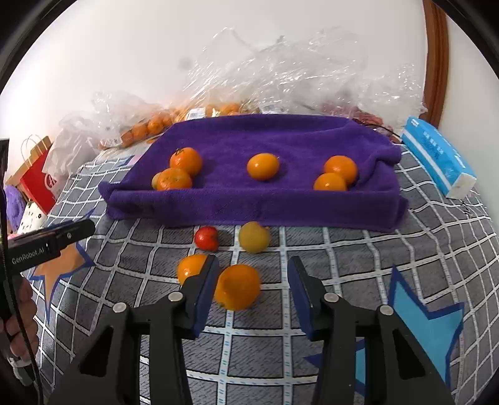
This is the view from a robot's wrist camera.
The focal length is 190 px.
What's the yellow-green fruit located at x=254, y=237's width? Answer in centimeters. I'd say 2.8 centimeters.
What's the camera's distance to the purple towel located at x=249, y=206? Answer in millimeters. Its depth is about 174 millimeters.
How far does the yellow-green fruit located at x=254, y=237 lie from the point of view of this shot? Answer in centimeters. Looks like 15.9 centimeters.
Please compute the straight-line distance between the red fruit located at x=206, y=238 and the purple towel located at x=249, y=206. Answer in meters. Around 0.048 meters.
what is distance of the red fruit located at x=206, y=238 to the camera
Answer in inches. About 6.4 inches.
